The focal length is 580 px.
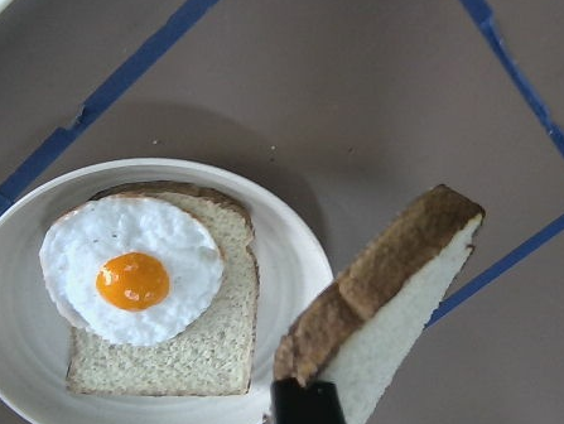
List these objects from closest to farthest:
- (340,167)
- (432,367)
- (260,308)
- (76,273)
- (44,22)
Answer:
(44,22) < (76,273) < (340,167) < (260,308) < (432,367)

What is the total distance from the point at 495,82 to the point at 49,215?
241 millimetres

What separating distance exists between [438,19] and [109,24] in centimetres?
15.8

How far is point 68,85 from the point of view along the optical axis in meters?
0.275

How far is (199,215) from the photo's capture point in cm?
30.1

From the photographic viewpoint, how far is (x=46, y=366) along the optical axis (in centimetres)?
33.9

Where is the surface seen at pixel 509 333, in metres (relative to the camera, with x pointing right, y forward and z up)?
(0.152, 0.398, -0.082)

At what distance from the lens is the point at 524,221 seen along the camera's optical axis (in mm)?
354

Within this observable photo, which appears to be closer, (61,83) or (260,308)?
(61,83)

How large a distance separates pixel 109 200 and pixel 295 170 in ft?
0.325

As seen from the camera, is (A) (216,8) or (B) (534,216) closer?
(A) (216,8)

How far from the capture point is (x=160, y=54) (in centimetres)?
27.5

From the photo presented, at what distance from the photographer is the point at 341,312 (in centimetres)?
16.0

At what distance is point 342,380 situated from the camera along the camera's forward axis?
0.162 metres

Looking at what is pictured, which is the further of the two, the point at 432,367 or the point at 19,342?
the point at 432,367

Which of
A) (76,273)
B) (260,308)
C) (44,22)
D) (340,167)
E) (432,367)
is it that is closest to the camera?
(44,22)

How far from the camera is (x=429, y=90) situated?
11.99 inches

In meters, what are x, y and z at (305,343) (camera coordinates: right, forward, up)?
(0.006, 0.156, -0.035)

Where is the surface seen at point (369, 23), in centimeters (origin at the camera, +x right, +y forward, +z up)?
(4.2, 28.3, 9.2)

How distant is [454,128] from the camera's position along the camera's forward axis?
0.317 meters

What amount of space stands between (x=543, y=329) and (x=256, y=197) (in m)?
0.233

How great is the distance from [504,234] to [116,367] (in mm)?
244

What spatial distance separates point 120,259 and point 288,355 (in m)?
0.158
